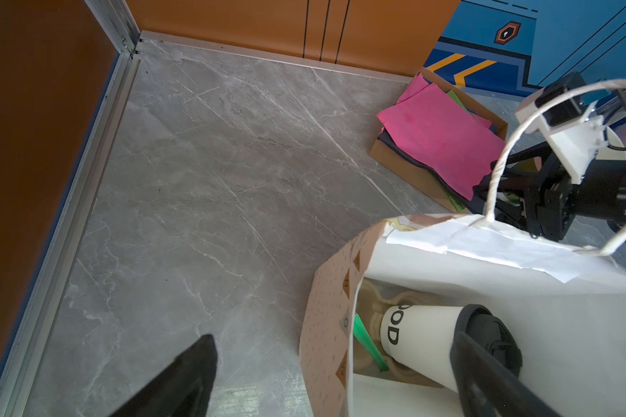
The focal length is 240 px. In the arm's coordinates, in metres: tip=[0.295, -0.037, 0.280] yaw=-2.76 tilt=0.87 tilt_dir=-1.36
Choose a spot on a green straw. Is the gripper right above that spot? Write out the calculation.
Green straw: at (367, 346)
Going straight down, the gripper lands at: (294, 326)
Error right in the image ≈ 0.090 m
Error up in the image ≈ -0.021 m
Image right, in the arm's axes = (cos(yaw), sin(yaw)) = (cos(-2.76), sin(-2.76)) = (-0.928, -0.372)
Image up, in the arm's axes = (-sin(yaw), cos(yaw)) = (0.372, -0.928)
Move = error right · image right + error up · image up = 0.090 · (-0.928, -0.372) + (-0.021) · (0.372, -0.928) = (-0.091, -0.014) m
New position = tip + move = (0.295, -0.037) + (-0.091, -0.014) = (0.204, -0.051) m
Length of the move = √((-0.091)² + (-0.014)²) = 0.092 m
Lined up (within 0.02 m)? 0.092 ≥ 0.02, so no
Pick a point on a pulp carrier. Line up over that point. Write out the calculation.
Pulp carrier: at (371, 297)
Going straight down, the gripper lands at: (294, 326)
Error right in the image ≈ 0.104 m
Error up in the image ≈ 0.034 m
Image right, in the arm's axes = (cos(yaw), sin(yaw)) = (cos(-2.76), sin(-2.76)) = (-0.928, -0.372)
Image up, in the arm's axes = (-sin(yaw), cos(yaw)) = (0.372, -0.928)
Move = error right · image right + error up · image up = 0.104 · (-0.928, -0.372) + 0.034 · (0.372, -0.928) = (-0.084, -0.070) m
New position = tip + move = (0.295, -0.037) + (-0.084, -0.070) = (0.211, -0.107) m
Length of the move = √((-0.084)² + (-0.070)²) = 0.109 m
Lined up already (within 0.02 m)? 0.109 ≥ 0.02, so no
